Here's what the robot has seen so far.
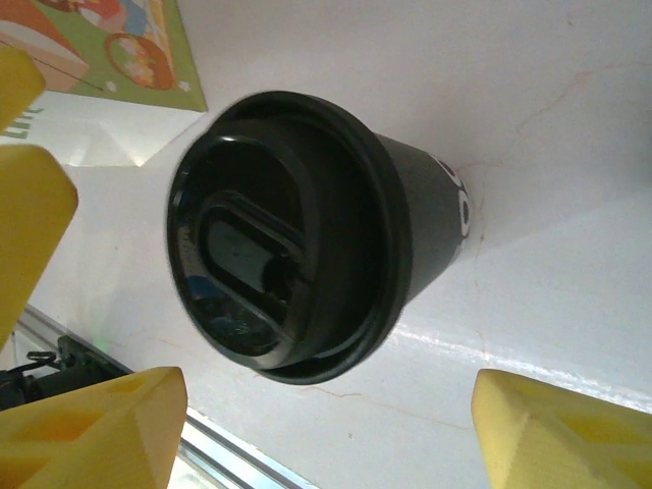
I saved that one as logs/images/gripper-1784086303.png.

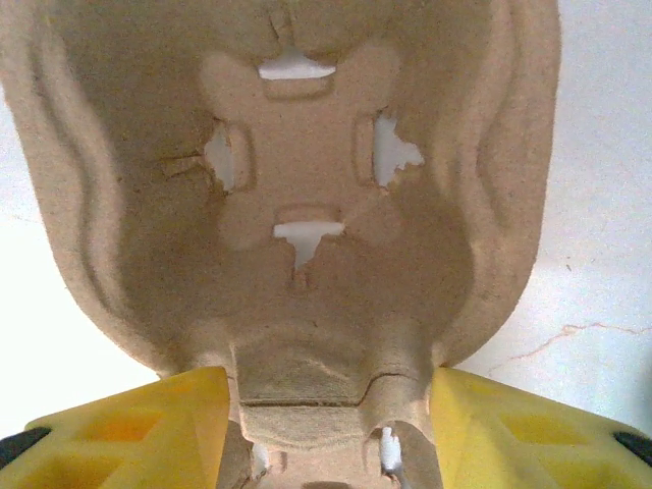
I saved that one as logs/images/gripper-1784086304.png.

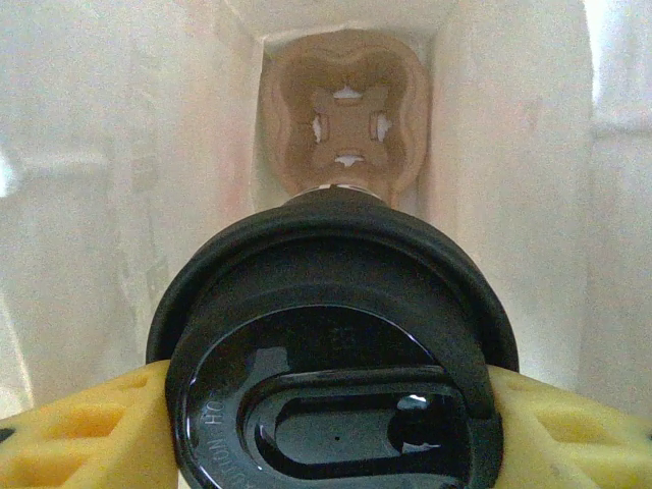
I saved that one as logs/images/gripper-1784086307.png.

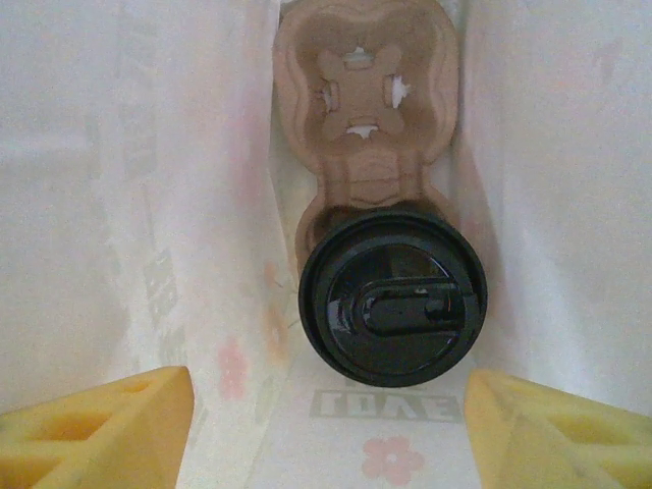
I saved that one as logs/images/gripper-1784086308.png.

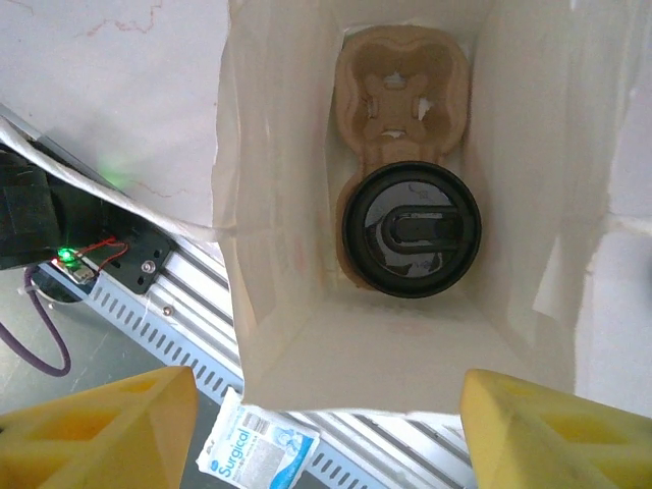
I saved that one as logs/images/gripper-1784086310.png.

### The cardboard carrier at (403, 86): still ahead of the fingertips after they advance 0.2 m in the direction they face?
Yep.

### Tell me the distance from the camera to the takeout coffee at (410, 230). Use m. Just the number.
0.246

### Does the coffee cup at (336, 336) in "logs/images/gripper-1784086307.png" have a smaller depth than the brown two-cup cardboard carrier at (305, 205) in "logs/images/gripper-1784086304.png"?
Yep.

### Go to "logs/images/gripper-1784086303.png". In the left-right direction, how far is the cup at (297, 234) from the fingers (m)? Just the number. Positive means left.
0.008

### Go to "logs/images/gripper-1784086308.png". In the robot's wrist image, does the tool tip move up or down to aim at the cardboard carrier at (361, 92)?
up

